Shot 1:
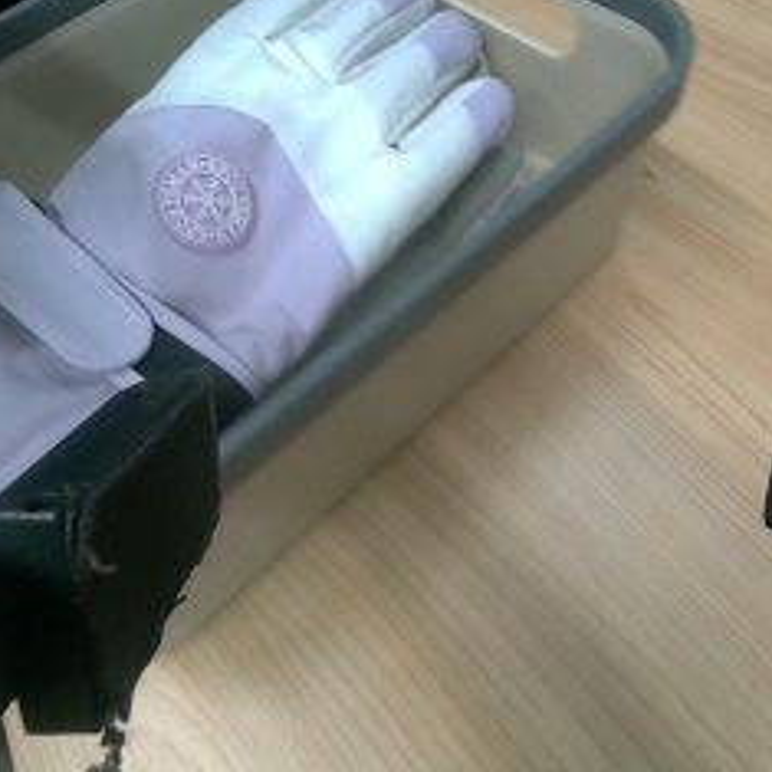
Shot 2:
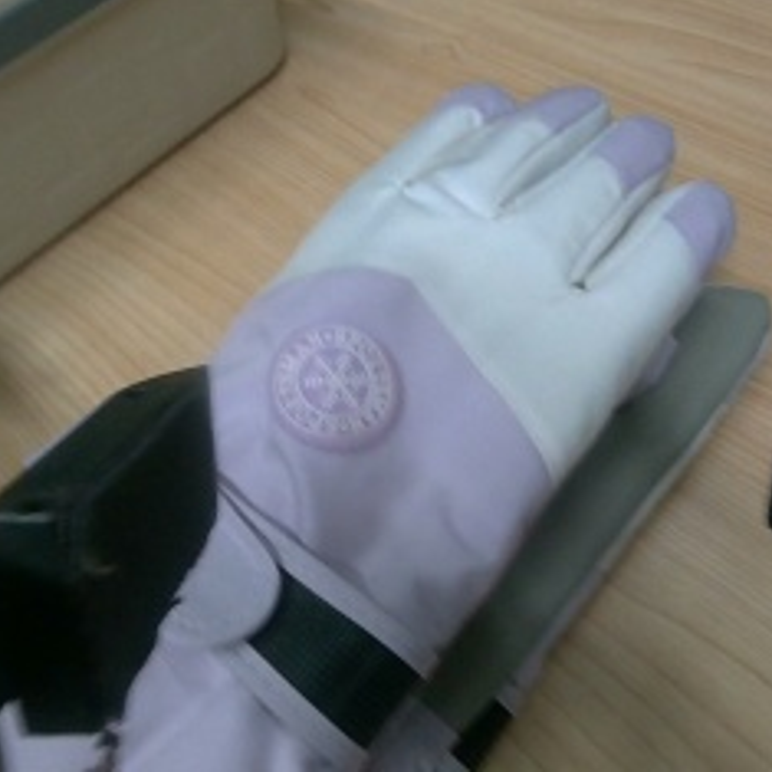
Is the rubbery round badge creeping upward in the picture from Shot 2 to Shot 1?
yes
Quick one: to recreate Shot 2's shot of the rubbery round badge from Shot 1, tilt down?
no
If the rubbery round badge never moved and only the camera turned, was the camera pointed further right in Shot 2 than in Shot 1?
no
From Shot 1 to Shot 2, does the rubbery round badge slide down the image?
yes
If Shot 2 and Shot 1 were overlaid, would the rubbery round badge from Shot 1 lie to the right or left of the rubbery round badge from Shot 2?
left
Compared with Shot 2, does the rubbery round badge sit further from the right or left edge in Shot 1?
right
